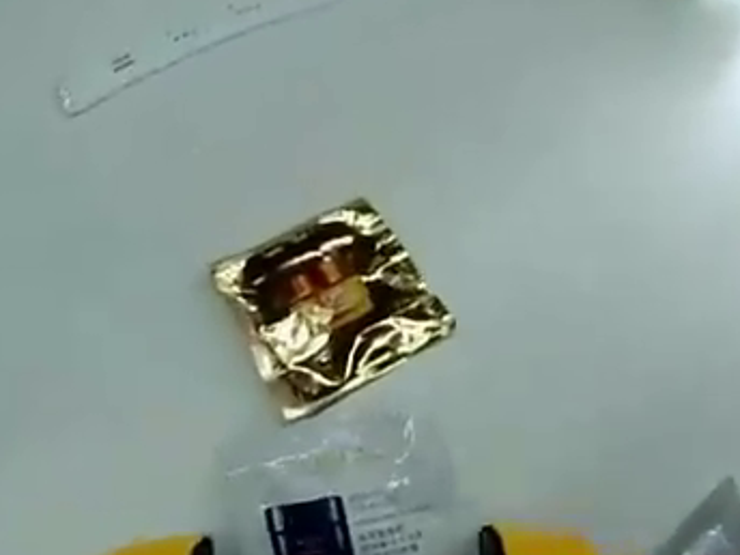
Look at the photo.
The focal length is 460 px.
Does the small gold foil square surpass 1 in in width? Answer yes or no.
Answer: yes
